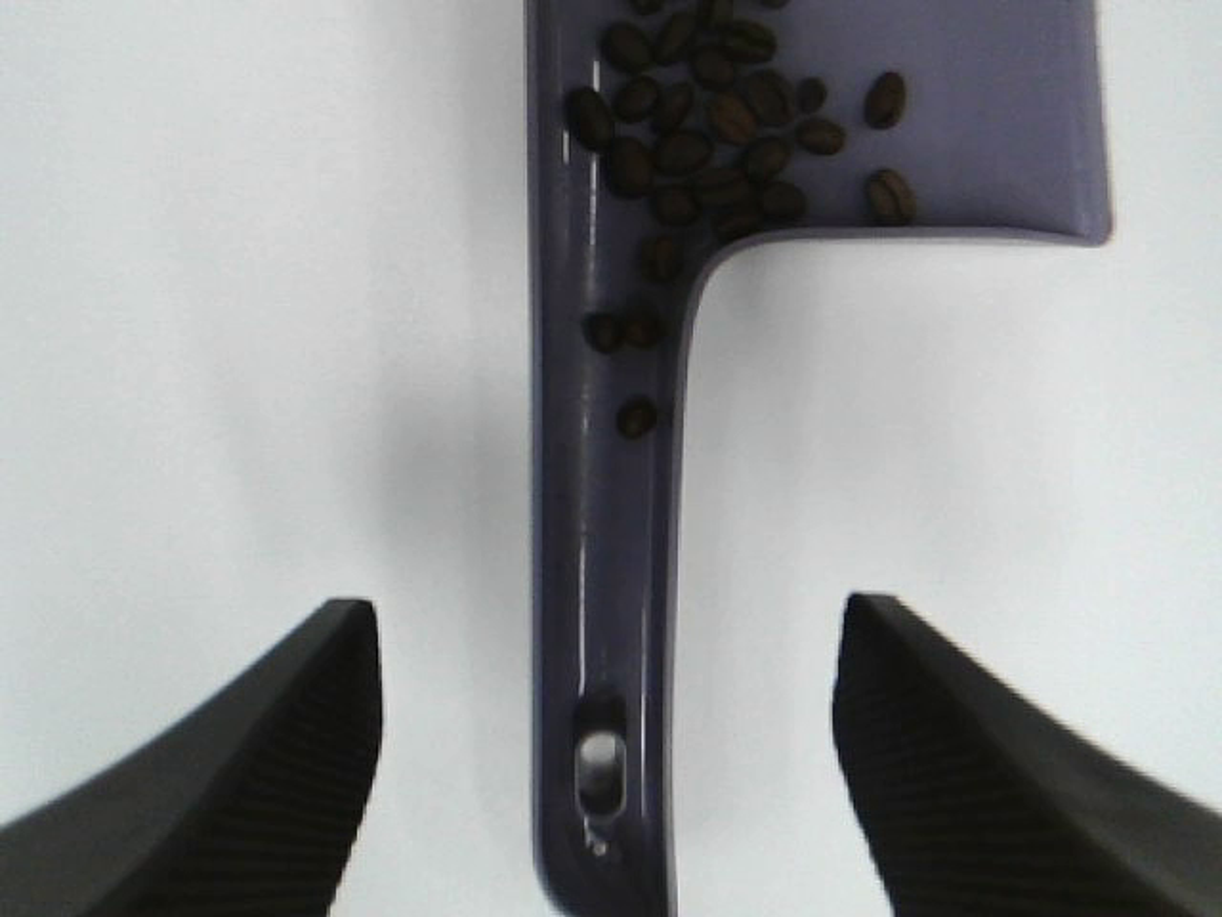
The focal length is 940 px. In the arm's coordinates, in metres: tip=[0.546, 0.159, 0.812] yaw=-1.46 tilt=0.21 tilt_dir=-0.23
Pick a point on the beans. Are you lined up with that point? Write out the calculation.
Beans: pixel (728, 115)
Where the gripper would land: (572, 496)
Error right in the picture ≈ 0.030 m
Error up in the picture ≈ 0.080 m
Picture right, in the arm's axes = (cos(yaw), sin(yaw)) = (cos(-1.46), sin(-1.46)) = (0.111, -0.994)
Picture up, in the arm's axes = (-sin(yaw), cos(yaw)) = (0.994, 0.111)
Move = error right × picture right + error up × picture up = 0.030 × (0.111, -0.994) + 0.080 × (0.994, 0.111) = (0.083, -0.021) m
Goal = tip + move = (0.546, 0.159) + (0.083, -0.021) = (0.629, 0.138) m
Distance to move = √(0.083² + (-0.021)²) = 0.086 m
Lined up (within 0.02 m)? 0.086 ≥ 0.02, so no
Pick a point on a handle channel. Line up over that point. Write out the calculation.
Handle channel: pixel (602, 575)
Where the gripper would land: (572, 496)
Error right in the picture ≈ 0.007 m
Error up in the picture ≈ -0.018 m
Picture right, in the arm's axes = (cos(yaw), sin(yaw)) = (cos(-1.46), sin(-1.46)) = (0.111, -0.994)
Picture up, in the arm's axes = (-sin(yaw), cos(yaw)) = (0.994, 0.111)
Move = error right × picture right + error up × picture up = 0.007 × (0.111, -0.994) + (-0.018) × (0.994, 0.111) = (-0.017, -0.009) m
Goal = tip + move = (0.546, 0.159) + (-0.017, -0.009) = (0.529, 0.150) m
Distance to move = √((-0.017)² + (-0.009)²) = 0.019 m
Lined up already (within 0.02 m)? 0.019 < 0.02, so yes
